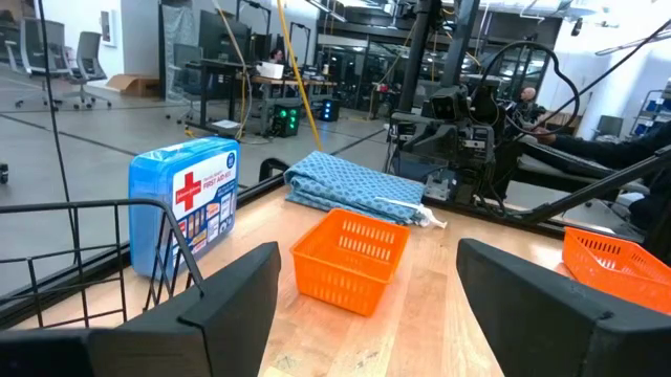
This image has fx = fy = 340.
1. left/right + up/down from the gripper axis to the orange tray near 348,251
Right: 0.4 cm; down: 19.6 cm.
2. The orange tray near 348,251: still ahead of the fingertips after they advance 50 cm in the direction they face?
No.
